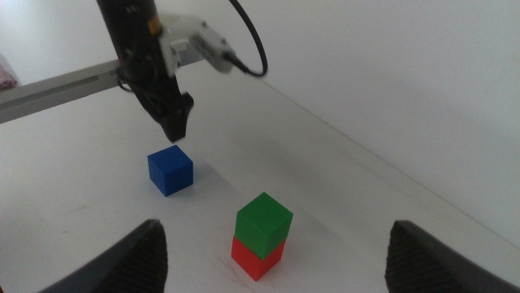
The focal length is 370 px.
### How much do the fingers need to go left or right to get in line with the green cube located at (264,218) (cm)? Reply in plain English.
Roughly 0.3 cm to the left for the green cube located at (264,218).

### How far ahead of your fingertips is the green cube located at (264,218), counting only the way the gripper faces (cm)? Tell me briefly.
28.6 cm more.

